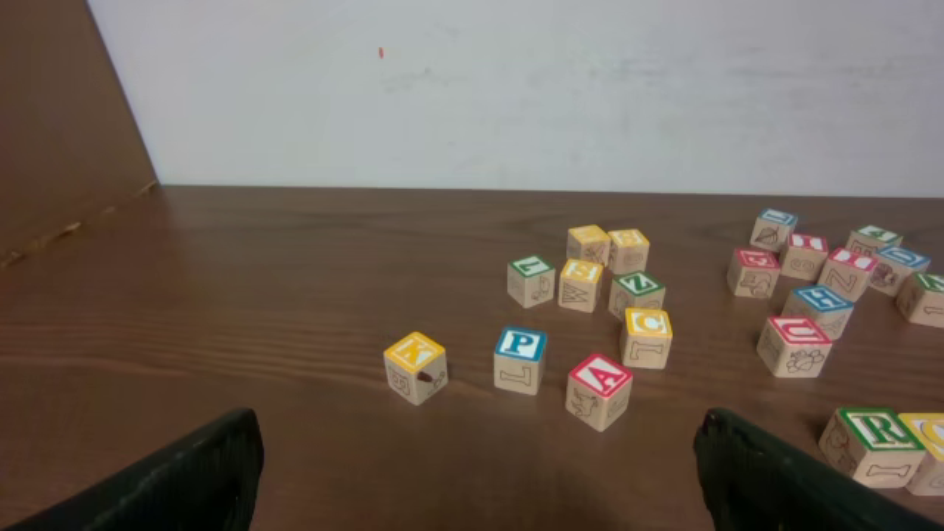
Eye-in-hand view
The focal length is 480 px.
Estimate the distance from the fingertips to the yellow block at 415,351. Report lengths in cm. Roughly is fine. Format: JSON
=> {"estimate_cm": 22}
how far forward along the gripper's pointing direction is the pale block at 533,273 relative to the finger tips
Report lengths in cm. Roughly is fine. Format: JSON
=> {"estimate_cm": 28}
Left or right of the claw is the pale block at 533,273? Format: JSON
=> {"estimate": "right"}
